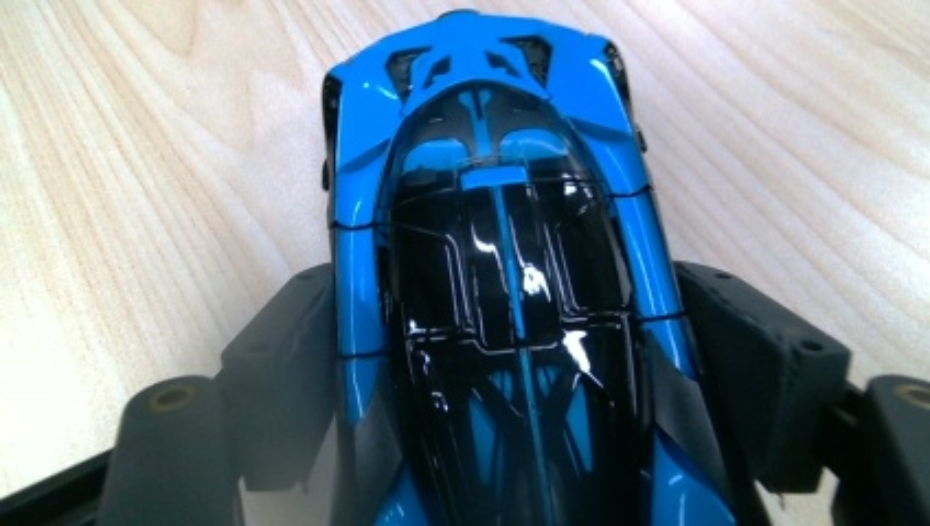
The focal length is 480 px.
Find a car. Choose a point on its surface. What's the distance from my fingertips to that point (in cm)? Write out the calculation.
Where the fingertips would meet: pixel (502, 290), depth ≈ 11.2 cm
Car: pixel (512, 323), depth ≈ 7.1 cm
Forward = object depth - fingertip depth = 7.1 - 11.2 = -4.1 cm
Right of the fingertips ≈ -0.2 cm
Down from the fingertips ≈ 0.3 cm
Distance = sqrt(forward^2 + right^2 + down^2) = sqrt((-4.1)^2 + (-0.2)^2 + 0.3^2) = 4.1 cm
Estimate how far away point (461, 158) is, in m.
0.078
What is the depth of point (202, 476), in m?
0.047
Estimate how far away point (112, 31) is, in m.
0.143
